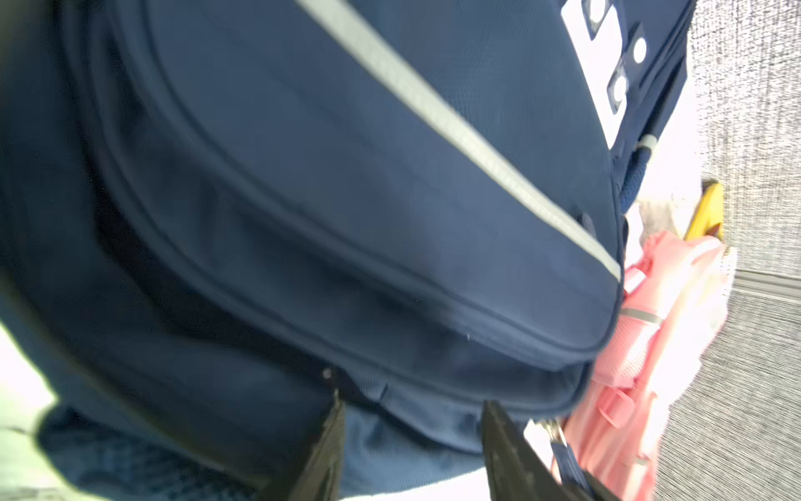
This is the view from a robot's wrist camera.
Question: How far does the hand need to go straight ahead to be even with the pink fabric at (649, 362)?
[1] 42.5cm [2] 15.8cm [3] 25.9cm
Answer: 2

Question: Operator check: the pink fabric left or right of TCP?
[1] right [2] left
Answer: 1

